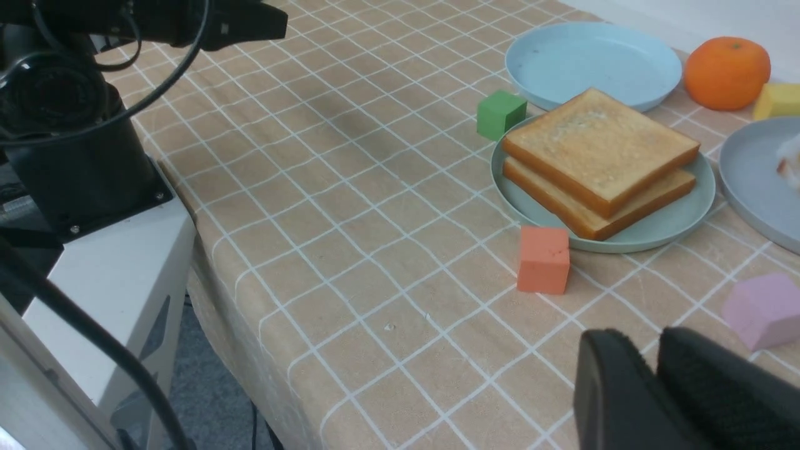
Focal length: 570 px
1. The orange-red cube at [543, 259]: how wide?
35 mm
2. The orange-red cube at [543, 259]: how long?
49 mm
3. Estimate the camera's range to the pink cube at [762, 309].
365 mm
